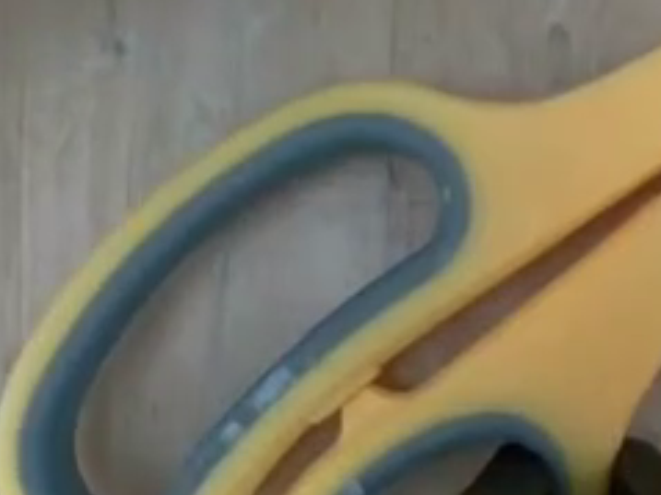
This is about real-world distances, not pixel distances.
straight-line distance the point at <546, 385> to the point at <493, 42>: 3.6 centimetres.
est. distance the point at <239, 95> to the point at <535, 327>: 4.0 centimetres.
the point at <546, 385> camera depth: 9.0 centimetres.
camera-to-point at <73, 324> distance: 9.9 centimetres.
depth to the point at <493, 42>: 9.4 centimetres.
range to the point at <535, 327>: 9.0 centimetres.
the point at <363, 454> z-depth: 9.2 centimetres.
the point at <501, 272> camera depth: 8.9 centimetres.
